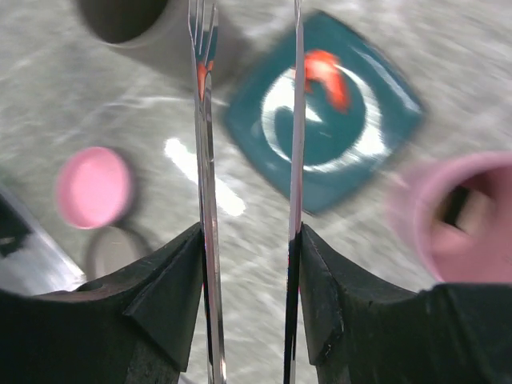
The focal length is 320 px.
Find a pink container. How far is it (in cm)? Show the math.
Location: (93, 191)
Endpoints: (94, 147), (94, 228)
Size in the image = 228 - 147 = 81 px
Actual size ≈ 11.1 cm
Depth = focal length * actual size / size in the image = 320 * 11.1 / 81 = 43.9 cm
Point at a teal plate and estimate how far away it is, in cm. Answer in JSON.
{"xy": [349, 143], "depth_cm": 35.3}
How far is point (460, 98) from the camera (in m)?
0.339
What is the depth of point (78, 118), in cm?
45.2
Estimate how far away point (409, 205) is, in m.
0.359
